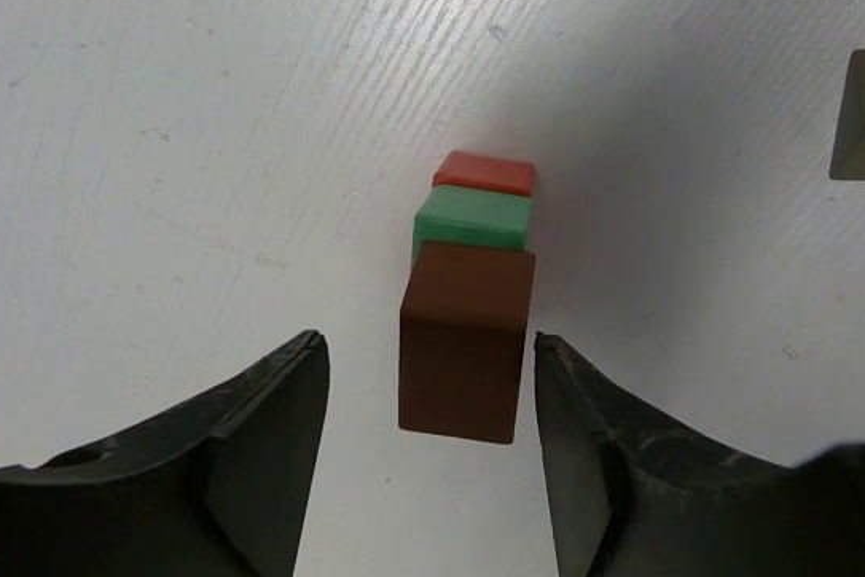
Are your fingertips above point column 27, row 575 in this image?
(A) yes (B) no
A
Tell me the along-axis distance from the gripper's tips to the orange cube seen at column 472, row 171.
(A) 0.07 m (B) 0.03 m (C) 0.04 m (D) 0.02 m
A
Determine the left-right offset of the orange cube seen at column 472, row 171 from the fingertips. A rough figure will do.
Right 0.01 m
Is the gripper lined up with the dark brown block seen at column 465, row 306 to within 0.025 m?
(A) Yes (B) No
A
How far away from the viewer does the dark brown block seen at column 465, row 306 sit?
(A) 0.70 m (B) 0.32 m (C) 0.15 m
C
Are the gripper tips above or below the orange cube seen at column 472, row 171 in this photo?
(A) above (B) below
B
